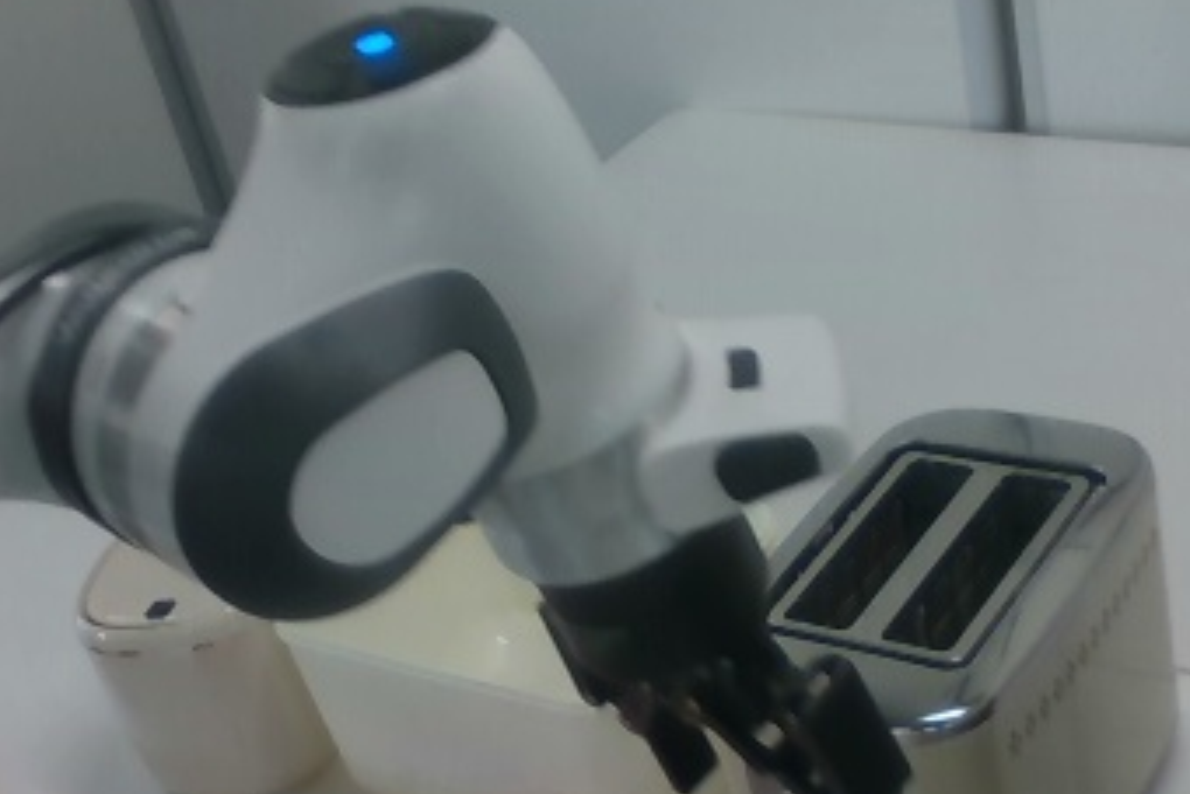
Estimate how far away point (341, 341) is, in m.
0.574
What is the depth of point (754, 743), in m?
0.736
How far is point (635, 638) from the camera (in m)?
0.699
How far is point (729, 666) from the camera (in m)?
0.717
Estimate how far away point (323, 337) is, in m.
0.573
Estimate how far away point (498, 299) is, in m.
0.605
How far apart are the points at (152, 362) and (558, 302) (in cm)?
11.7
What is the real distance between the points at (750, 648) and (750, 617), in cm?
1.1
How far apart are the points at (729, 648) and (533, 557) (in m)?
0.080
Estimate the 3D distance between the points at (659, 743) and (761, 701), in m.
0.105
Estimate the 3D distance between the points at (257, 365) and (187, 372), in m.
0.021
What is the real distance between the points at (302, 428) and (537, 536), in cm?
12.2
